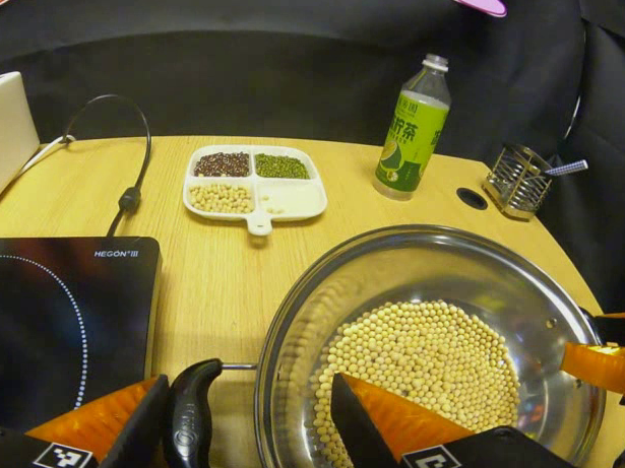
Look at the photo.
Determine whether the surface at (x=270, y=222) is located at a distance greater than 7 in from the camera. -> yep
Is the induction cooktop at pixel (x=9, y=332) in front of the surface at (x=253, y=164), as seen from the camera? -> yep
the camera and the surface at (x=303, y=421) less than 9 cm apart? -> nope
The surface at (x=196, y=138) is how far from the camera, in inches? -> 18 in
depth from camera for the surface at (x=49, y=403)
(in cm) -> 11 cm
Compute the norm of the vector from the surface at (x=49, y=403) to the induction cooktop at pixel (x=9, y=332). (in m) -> 0.07 m
